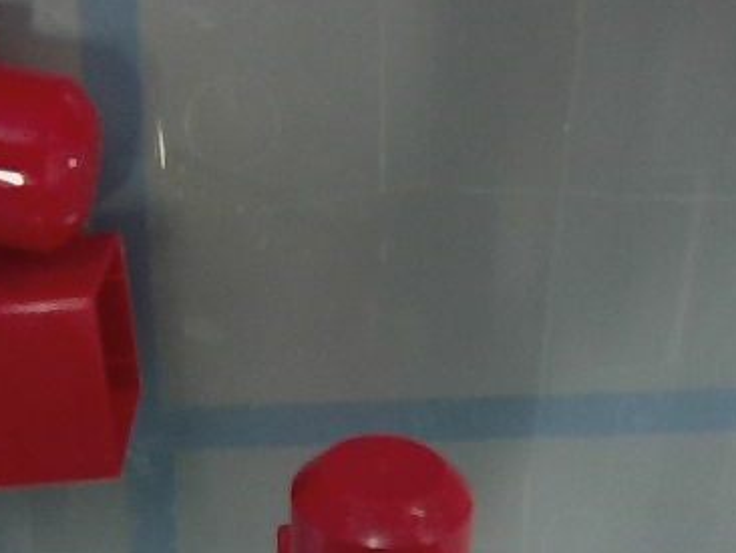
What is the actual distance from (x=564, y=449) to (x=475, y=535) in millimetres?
27

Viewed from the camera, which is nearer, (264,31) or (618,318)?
(264,31)

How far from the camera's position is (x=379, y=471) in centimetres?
14.1

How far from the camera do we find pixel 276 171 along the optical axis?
0.550 ft

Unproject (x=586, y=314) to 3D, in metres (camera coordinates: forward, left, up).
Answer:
(0.186, -0.043, -0.008)

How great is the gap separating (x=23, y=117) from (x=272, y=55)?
1.83 inches

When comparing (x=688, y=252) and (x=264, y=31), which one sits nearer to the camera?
(x=264, y=31)

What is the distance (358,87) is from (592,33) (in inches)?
1.65

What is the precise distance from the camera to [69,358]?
0.440 ft

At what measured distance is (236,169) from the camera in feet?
0.545

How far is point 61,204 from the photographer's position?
13.6 centimetres

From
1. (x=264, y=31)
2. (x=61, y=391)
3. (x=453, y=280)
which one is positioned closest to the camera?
(x=61, y=391)

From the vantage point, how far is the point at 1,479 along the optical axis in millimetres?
139

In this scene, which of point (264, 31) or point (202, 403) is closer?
point (264, 31)

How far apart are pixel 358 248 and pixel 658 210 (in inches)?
2.25

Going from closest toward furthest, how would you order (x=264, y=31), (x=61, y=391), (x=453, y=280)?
(x=61, y=391) → (x=264, y=31) → (x=453, y=280)

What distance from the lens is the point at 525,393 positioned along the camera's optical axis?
0.190 metres

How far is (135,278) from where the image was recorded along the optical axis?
170 millimetres

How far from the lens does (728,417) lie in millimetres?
199

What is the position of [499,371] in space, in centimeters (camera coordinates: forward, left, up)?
(18.8, -2.6, -1.9)

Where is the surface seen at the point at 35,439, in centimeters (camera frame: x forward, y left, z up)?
(13.7, 5.0, -2.5)

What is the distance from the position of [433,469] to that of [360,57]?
0.071m

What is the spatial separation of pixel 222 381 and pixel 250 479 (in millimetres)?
23
